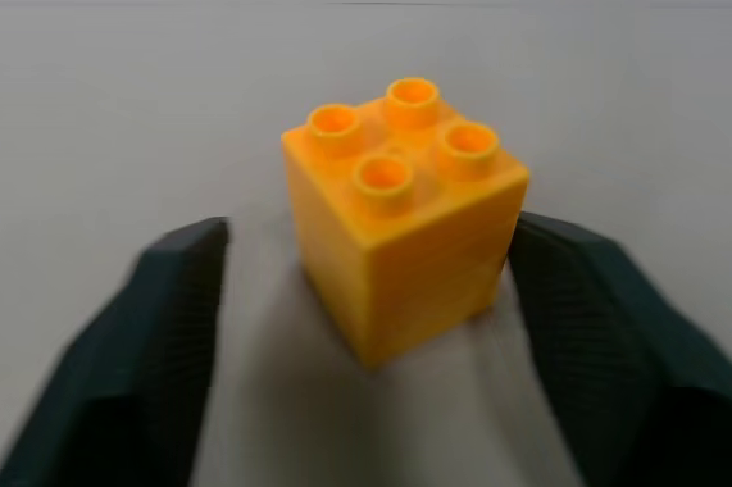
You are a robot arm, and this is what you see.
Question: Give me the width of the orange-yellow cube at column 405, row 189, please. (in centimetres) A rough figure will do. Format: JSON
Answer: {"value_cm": 4}

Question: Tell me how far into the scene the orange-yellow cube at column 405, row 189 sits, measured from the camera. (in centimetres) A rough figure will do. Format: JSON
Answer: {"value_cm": 7}

